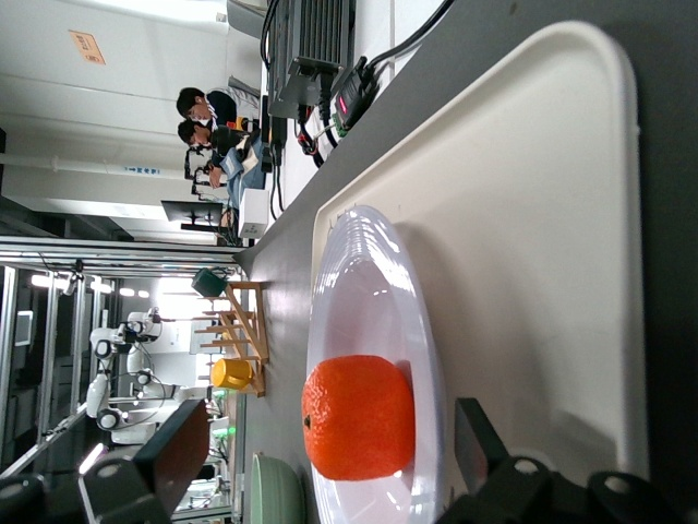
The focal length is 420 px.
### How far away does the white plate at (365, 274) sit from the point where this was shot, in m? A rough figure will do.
0.29 m

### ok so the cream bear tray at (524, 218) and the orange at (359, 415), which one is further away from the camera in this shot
The orange

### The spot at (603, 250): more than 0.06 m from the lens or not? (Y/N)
Y

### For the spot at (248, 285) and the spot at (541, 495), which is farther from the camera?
The spot at (248, 285)

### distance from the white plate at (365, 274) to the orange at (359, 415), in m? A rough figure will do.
0.10 m

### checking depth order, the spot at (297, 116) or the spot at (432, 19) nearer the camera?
The spot at (432, 19)

